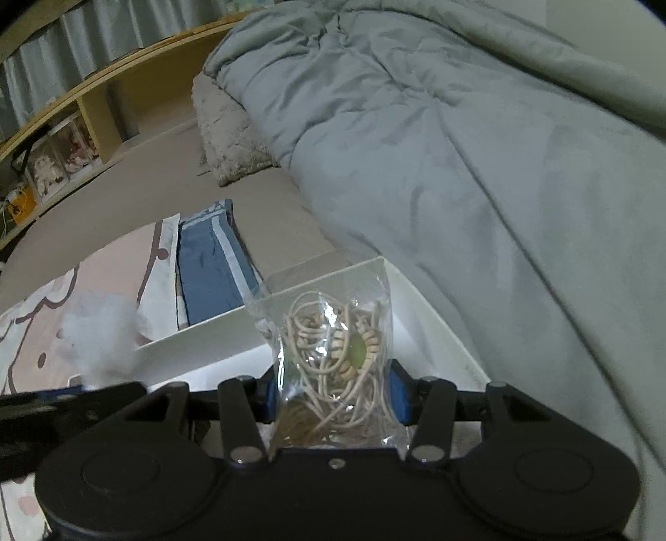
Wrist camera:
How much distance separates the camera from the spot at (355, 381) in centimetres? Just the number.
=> 13.1
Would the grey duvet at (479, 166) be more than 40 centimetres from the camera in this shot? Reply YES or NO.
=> NO.
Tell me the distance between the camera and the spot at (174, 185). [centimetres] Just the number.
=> 55.7
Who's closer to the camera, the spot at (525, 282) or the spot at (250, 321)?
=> spot at (525, 282)
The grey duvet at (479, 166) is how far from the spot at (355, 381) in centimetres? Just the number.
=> 17.9
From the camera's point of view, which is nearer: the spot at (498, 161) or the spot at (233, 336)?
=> spot at (498, 161)
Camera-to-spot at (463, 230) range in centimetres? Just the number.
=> 19.8
